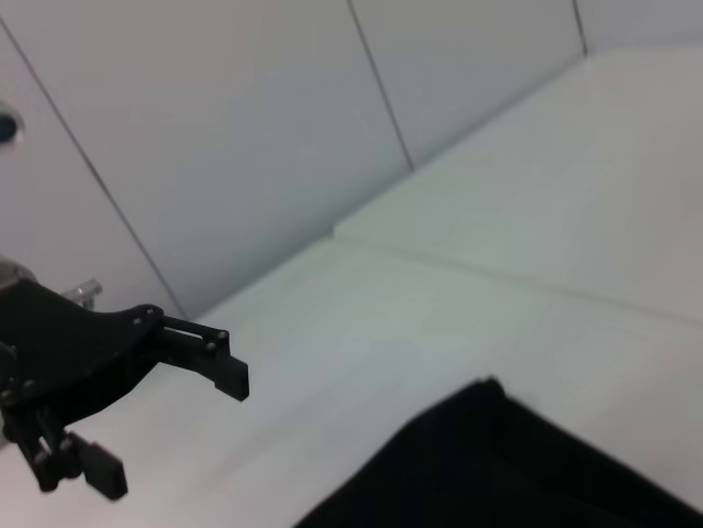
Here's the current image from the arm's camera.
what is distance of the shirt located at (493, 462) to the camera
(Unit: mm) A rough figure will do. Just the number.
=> 426
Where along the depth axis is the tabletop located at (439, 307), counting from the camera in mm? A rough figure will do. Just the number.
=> 619
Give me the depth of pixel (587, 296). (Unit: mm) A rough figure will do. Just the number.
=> 545
